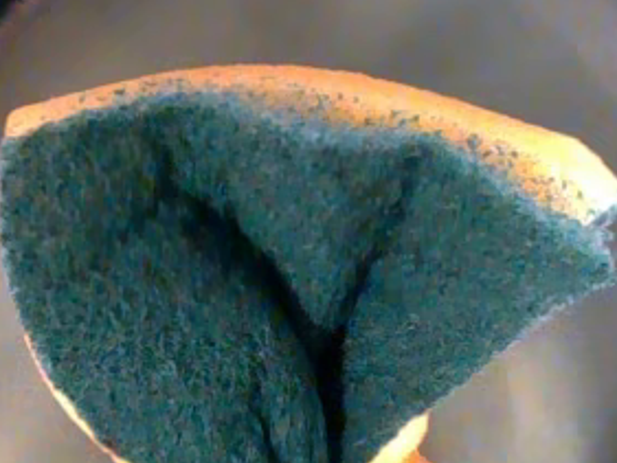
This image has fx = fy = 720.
How far away from the viewer does pixel (332, 3) sit?
Options: 145 millimetres | 314 millimetres | 67 millimetres | 682 millimetres
145 millimetres
How far away from the viewer does pixel (77, 27) sit?
Options: 200 millimetres | 299 millimetres | 134 millimetres
134 millimetres
How far away from the viewer does pixel (233, 330) sit?
Options: 79 millimetres | 51 millimetres
79 millimetres
How far away from the viewer does pixel (389, 382) sit?
Options: 174 millimetres | 376 millimetres | 80 millimetres
80 millimetres
How far away from the viewer does pixel (361, 71) sit?
Options: 68 millimetres | 145 millimetres | 32 millimetres
145 millimetres
